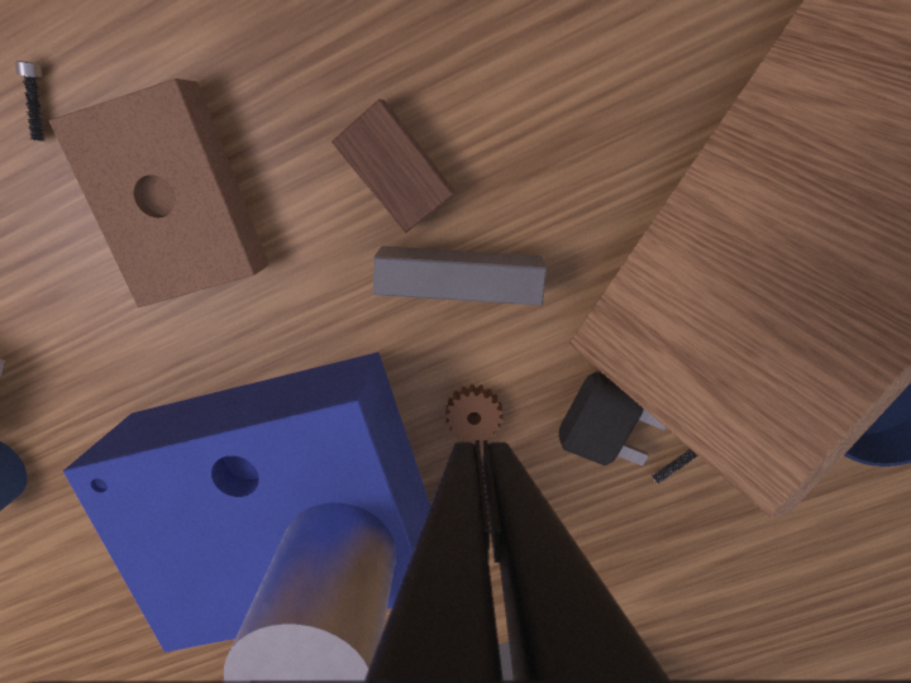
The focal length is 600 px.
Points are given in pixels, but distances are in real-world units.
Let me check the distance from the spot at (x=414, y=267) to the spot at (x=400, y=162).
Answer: 4.4 centimetres
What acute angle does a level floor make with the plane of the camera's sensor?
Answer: 20°
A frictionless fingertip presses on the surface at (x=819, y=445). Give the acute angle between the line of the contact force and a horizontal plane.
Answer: 41°
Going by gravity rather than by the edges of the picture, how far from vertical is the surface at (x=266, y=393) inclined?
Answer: 0°
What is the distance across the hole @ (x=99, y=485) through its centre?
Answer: 0.7 centimetres
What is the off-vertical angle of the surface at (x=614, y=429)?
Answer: 90°
